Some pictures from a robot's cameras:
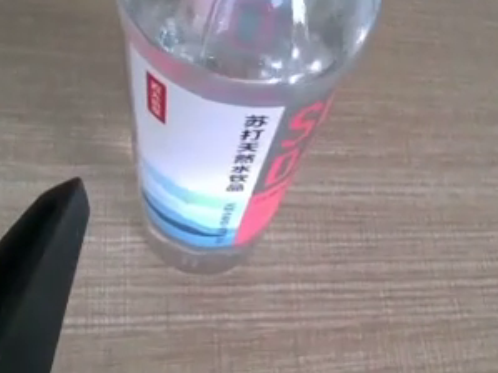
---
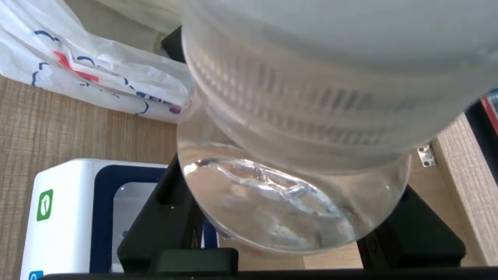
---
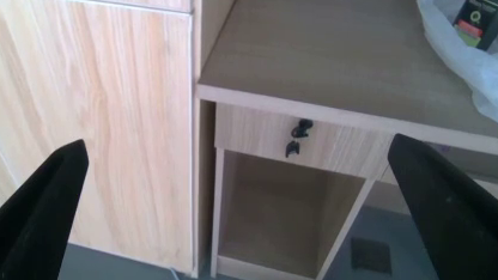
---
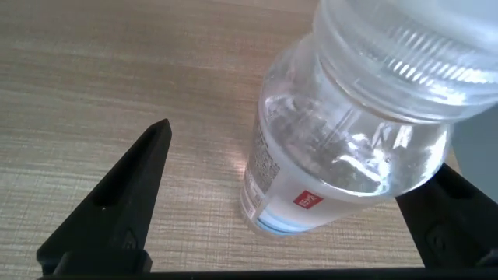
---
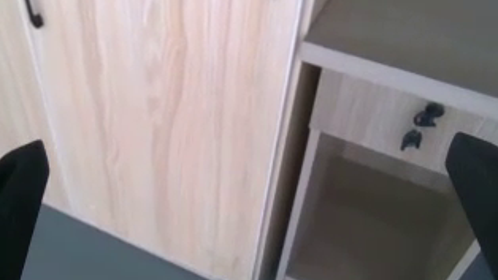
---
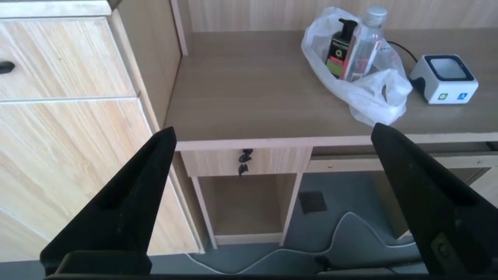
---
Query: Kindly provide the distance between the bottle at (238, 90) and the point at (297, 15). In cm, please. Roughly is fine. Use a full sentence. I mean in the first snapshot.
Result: distance from the bottle at (238, 90) to the point at (297, 15) is roughly 2 centimetres
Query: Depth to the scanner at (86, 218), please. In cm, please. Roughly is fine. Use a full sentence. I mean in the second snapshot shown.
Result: The scanner at (86, 218) sits 15 centimetres from the camera.
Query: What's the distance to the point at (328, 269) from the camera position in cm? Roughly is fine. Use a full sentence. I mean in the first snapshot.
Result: Seen from the camera, the point at (328, 269) lies at a depth of 27 centimetres.
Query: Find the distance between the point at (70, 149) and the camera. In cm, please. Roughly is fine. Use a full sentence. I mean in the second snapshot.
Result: From where the picture was taken, the point at (70, 149) is about 21 centimetres away.
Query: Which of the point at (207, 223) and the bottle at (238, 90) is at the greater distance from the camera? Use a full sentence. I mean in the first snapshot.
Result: Of the point at (207, 223) and the bottle at (238, 90), the one farther from the camera is the point at (207, 223).
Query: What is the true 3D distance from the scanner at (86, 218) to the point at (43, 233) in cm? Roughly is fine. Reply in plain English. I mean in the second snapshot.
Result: Straight-line distance, the scanner at (86, 218) to the point at (43, 233): 3 centimetres.
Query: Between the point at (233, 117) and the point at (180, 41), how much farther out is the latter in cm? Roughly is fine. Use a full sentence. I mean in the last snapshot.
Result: Compared with the point at (233, 117), the point at (180, 41) is farther from the lens by 12 centimetres.
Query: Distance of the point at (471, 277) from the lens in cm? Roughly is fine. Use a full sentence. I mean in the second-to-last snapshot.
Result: The distance between the camera and the point at (471, 277) comes out to 120 centimetres.
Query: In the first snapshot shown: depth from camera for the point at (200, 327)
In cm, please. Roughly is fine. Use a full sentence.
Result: From the lens, the point at (200, 327) is about 25 centimetres away.
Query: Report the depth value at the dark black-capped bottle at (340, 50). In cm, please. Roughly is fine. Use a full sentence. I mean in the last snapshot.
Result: The dark black-capped bottle at (340, 50) sits 61 centimetres from the camera.
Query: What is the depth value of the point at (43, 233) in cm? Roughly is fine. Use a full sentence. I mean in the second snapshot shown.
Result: The camera depth at the point at (43, 233) is 15 centimetres.
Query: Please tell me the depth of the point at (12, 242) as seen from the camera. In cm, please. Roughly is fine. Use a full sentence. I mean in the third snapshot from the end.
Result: The distance between the camera and the point at (12, 242) comes out to 19 centimetres.
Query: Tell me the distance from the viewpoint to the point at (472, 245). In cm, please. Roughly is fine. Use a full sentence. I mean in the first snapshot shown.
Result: The distance from the camera to the point at (472, 245) is 29 centimetres.
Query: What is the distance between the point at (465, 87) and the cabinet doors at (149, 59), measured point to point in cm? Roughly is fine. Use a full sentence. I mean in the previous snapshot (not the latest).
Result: Measured point to point, the point at (465, 87) and the cabinet doors at (149, 59) are 42 centimetres apart.
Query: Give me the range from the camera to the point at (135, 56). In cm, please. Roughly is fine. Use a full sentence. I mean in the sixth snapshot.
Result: The distance between the lens and the point at (135, 56) is 40 centimetres.
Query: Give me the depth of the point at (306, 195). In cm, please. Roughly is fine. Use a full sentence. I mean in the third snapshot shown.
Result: The camera is separated from the point at (306, 195) by 117 centimetres.
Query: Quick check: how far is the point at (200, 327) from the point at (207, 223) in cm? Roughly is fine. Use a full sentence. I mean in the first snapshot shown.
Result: The point at (207, 223) lies at a distance from the point at (200, 327) of about 7 centimetres.
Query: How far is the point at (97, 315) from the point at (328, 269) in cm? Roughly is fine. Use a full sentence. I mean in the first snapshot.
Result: The distance of the point at (97, 315) from the point at (328, 269) is about 11 centimetres.
